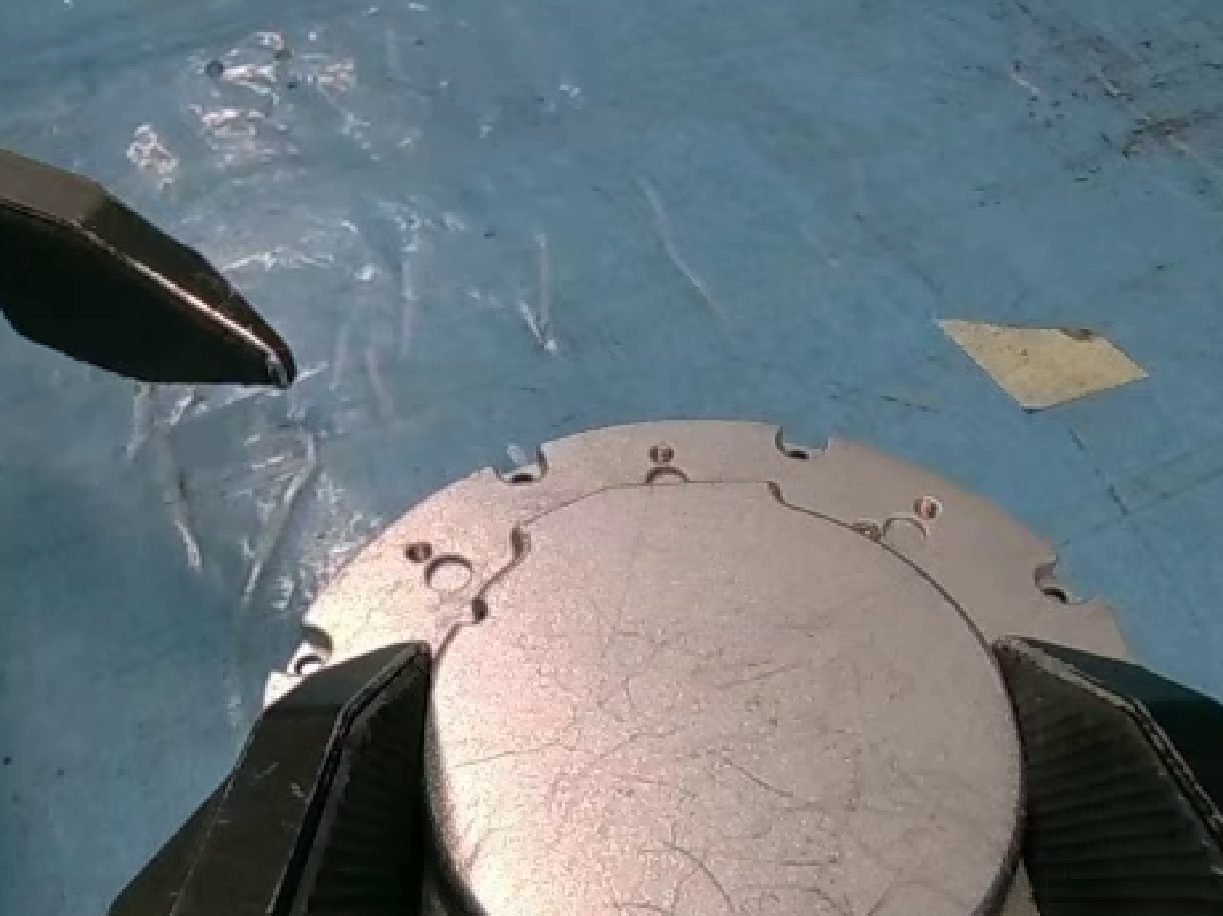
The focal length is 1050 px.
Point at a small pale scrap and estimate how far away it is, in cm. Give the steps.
Position in the image: (1049, 367)
Edges: (977, 363), (1144, 375)
Size in the image = √((1144 - 977)² + (375 - 363)²) = 167 px
Physical size ≈ 2.9 cm
Depth = focal length · physical size / size in the image = 1050 · 2.9 / 167 = 18.2 cm
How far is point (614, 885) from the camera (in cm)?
8.3
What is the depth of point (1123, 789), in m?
0.08
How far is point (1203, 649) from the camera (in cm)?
15.2
